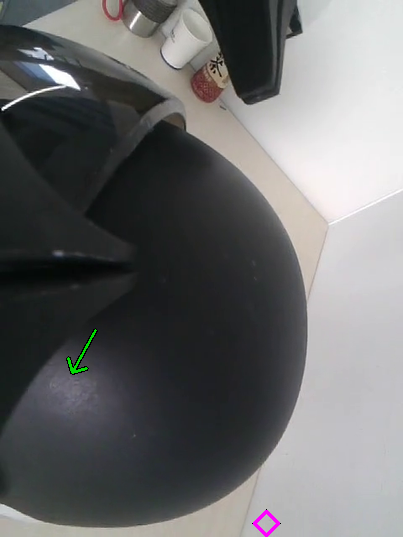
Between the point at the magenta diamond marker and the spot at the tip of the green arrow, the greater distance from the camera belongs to the point at the magenta diamond marker.
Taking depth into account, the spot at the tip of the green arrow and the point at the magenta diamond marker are 56.0 centimeters apart.
